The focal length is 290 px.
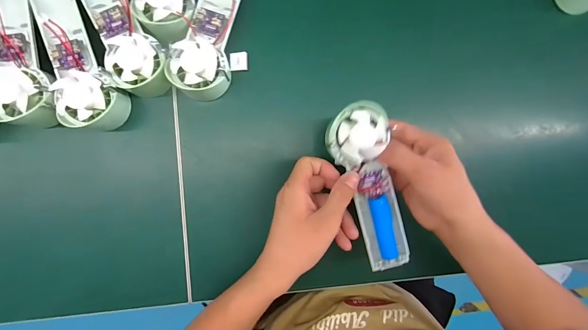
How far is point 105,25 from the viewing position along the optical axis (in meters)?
0.303

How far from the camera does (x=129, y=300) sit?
0.368m

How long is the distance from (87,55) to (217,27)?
14.1cm

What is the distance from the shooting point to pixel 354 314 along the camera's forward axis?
13.89 inches

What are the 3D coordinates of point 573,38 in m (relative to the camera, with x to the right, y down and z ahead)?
(0.422, -0.192, 0.433)

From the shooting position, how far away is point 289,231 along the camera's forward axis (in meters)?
0.280

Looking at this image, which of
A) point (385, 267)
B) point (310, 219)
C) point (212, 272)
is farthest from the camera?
point (212, 272)

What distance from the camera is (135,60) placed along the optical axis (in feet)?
0.958

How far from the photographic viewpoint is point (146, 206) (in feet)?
1.264

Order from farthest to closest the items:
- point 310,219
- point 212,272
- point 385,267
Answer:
point 212,272 > point 385,267 > point 310,219

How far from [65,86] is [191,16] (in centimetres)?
14.5

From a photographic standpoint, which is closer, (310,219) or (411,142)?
(310,219)

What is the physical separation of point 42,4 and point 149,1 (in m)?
0.115

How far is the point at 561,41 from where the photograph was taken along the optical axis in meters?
0.440

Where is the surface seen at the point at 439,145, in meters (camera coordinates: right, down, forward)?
(0.147, -0.020, 0.290)

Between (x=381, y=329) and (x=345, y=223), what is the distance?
144 mm

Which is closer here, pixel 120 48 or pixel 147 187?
pixel 120 48

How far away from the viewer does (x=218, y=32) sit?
0.316 m

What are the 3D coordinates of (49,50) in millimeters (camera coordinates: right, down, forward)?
(-254, -119, 298)

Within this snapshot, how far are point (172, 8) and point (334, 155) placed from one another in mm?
225

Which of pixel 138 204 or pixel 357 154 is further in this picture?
pixel 138 204

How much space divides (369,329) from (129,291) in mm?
306

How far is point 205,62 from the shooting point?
29.8 cm
